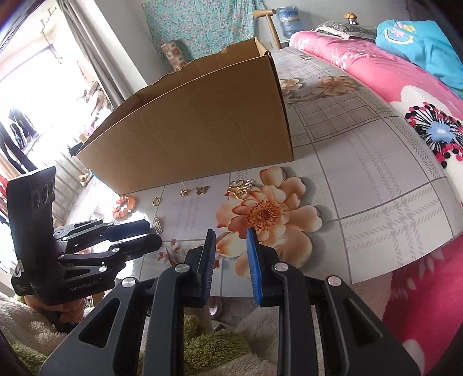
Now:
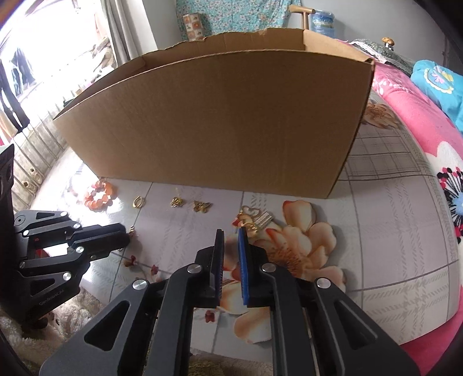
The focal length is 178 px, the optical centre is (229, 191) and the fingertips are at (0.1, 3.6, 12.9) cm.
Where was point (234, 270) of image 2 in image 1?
[230, 224]
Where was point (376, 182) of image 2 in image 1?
[336, 137]
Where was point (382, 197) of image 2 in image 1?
[343, 146]
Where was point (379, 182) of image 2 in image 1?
[339, 136]
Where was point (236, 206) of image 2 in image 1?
[226, 183]
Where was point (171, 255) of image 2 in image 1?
[184, 228]
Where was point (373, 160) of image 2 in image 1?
[332, 122]
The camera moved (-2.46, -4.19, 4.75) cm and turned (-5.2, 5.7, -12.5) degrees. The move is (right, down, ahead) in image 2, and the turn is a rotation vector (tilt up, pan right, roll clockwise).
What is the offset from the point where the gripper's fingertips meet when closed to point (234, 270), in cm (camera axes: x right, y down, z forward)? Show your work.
Match in image 1: (230, 224)
Lens distortion: too large to triangulate
Estimated depth ≈ 11.8 cm
Right of the camera ≈ 0.4 cm
Down from the camera ≈ 5.6 cm
From the fingertips = (right, down, depth) - fingertips = (0.4, 5.6, 11.8) - (0.1, 3.6, 12.9) = (0.3, 2.0, -1.1) cm
Between the fingers? maybe
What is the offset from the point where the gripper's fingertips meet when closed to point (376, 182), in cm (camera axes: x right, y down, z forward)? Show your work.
Match in image 1: (336, 137)
Lens distortion: too large to triangulate
Estimated depth ≈ 12.6 cm
Right of the camera ≈ 14.0 cm
Down from the camera ≈ -0.9 cm
From the fingertips = (right, down, depth) - fingertips = (14.0, -0.9, 12.6) - (0.1, 3.6, 12.9) = (13.9, -4.5, -0.3) cm
Between the fingers? no
